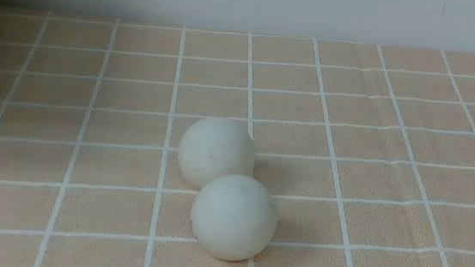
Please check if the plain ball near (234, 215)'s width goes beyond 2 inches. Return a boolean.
False
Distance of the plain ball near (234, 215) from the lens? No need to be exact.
Close to 35 centimeters.
